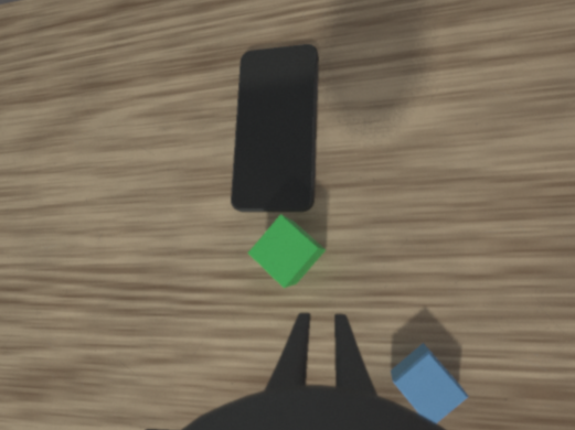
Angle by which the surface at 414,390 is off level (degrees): 0
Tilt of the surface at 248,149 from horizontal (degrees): 0
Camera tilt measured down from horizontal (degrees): 72
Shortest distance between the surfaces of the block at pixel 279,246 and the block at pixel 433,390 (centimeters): 9.0
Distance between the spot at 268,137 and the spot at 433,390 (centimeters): 21.4
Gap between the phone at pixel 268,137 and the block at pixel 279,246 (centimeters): 0.7
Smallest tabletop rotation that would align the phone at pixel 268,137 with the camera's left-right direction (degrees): 88
